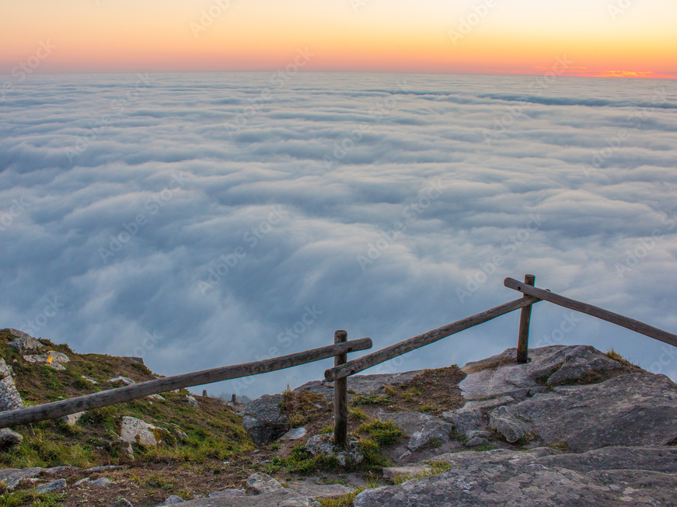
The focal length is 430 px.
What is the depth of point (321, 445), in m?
5.113
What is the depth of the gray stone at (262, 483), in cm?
434.8
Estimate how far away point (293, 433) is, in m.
6.145
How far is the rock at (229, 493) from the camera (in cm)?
421.9
